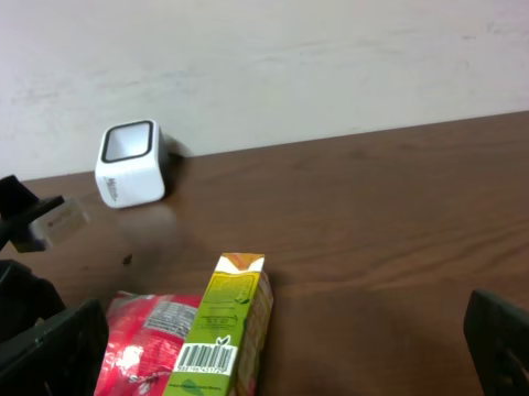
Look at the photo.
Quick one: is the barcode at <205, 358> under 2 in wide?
Yes
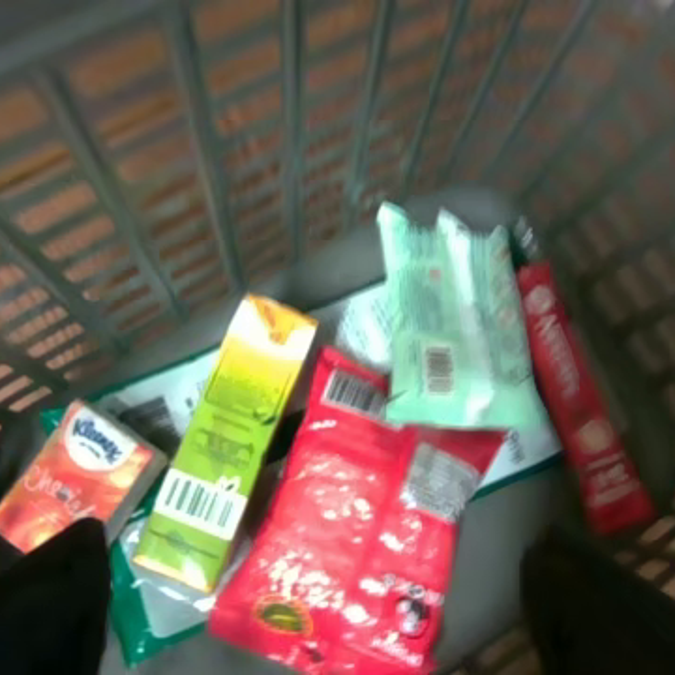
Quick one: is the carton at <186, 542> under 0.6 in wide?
No
